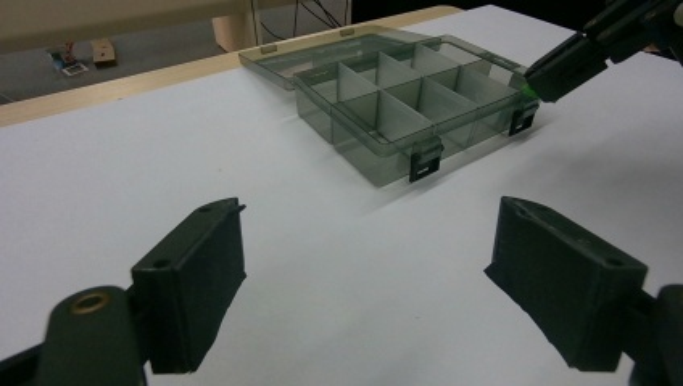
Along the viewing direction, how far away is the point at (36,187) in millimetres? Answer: 252 mm.
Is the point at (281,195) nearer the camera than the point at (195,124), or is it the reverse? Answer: The point at (281,195).
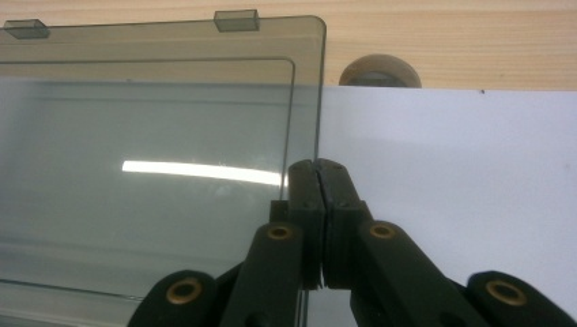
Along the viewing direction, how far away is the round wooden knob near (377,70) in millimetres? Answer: 188 mm.
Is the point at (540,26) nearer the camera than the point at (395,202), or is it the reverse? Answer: The point at (395,202).
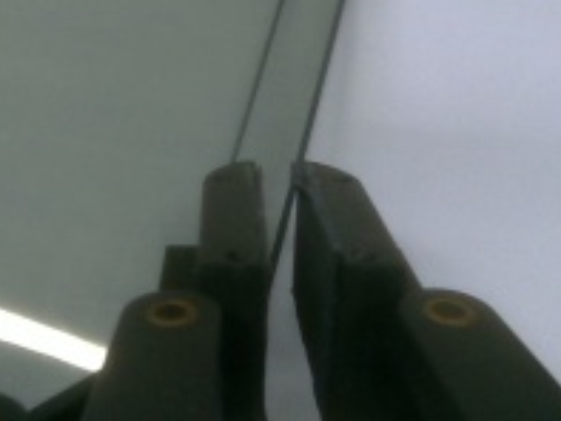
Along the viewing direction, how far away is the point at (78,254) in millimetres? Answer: 119 mm.
